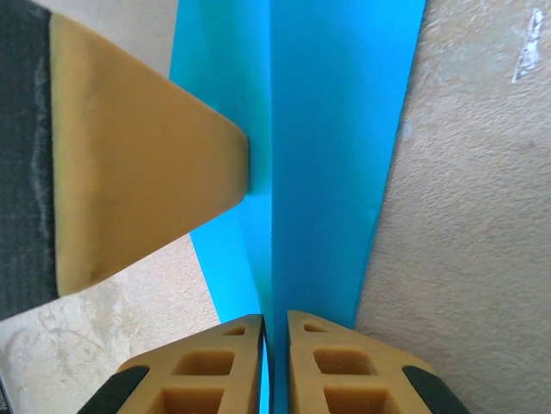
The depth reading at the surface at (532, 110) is 2.4 inches.
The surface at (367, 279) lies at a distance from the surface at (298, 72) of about 2.1 inches.
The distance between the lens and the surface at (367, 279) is 3.2 inches.
